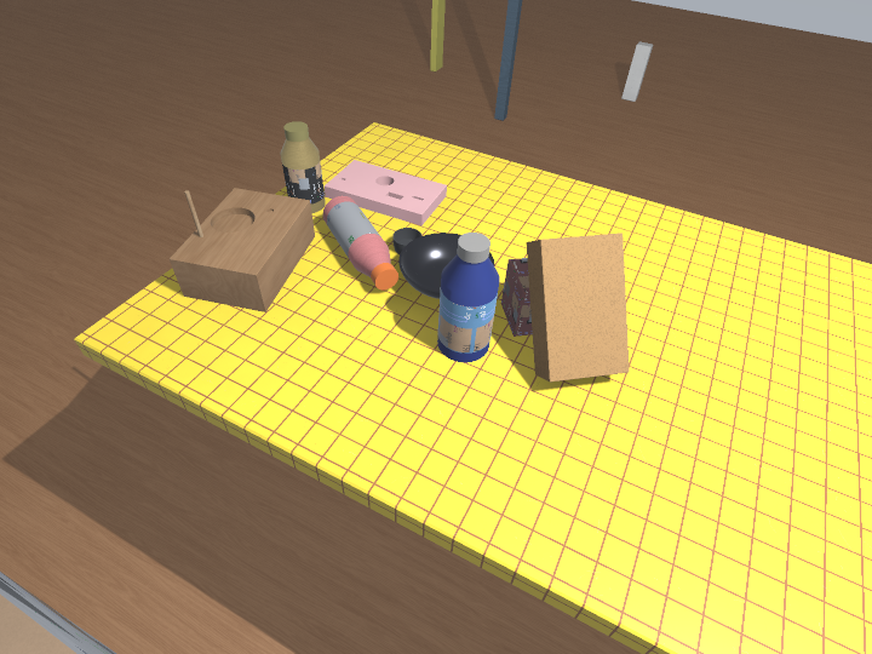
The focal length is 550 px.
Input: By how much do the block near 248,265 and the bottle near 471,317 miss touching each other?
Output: Roughly 19.9 centimetres.
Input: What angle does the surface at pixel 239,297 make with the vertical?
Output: Roughly 0 deg.
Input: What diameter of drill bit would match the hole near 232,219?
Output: Roughly 5.1 centimetres.
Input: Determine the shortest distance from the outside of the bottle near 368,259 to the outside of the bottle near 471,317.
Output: Roughly 8.2 centimetres.
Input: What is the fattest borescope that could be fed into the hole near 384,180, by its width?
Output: Roughly 2.7 centimetres.
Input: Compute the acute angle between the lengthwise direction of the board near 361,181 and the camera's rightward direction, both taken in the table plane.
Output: Roughly 24 deg.
